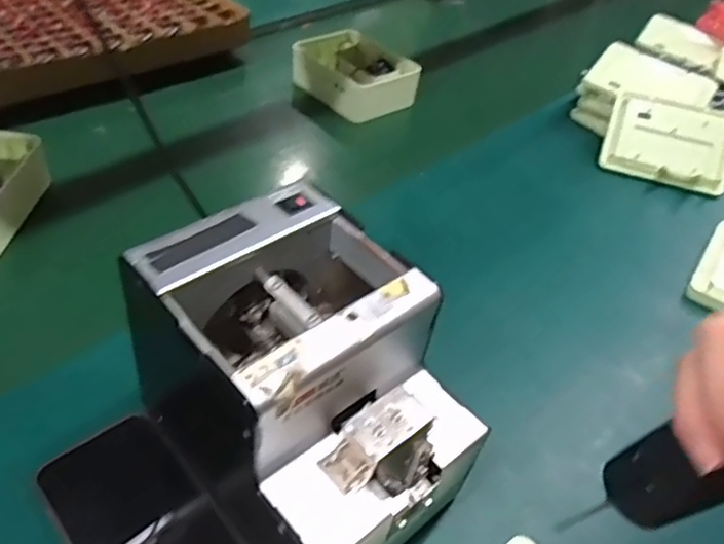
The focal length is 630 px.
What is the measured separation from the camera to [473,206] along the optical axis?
2.103 feet

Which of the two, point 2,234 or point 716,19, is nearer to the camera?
point 2,234

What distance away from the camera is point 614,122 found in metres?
0.73

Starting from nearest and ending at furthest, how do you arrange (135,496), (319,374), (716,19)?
(319,374) → (135,496) → (716,19)

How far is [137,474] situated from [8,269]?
10.69 inches

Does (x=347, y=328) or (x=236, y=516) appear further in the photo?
(x=236, y=516)

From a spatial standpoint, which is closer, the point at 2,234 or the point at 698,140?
the point at 2,234

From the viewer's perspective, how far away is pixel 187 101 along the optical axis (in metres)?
0.75

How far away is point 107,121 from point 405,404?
521 millimetres

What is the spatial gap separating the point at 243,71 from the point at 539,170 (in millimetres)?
402

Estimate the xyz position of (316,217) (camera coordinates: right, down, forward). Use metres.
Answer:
(-0.027, -0.032, 0.375)

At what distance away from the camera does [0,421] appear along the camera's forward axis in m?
0.43

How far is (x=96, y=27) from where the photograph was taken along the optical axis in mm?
770

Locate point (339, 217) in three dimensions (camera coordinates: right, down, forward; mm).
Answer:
(-14, -33, 380)

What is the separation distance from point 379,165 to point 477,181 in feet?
0.54

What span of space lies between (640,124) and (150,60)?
0.57m

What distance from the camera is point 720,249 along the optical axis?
61.3 centimetres

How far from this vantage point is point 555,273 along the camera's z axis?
581 mm

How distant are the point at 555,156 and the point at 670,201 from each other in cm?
13.1

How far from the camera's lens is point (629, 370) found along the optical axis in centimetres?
50.9

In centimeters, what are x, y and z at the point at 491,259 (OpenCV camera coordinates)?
(11.8, -1.1, 58.0)

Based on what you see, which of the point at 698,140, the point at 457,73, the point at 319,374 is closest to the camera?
the point at 319,374

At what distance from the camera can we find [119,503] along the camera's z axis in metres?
0.37
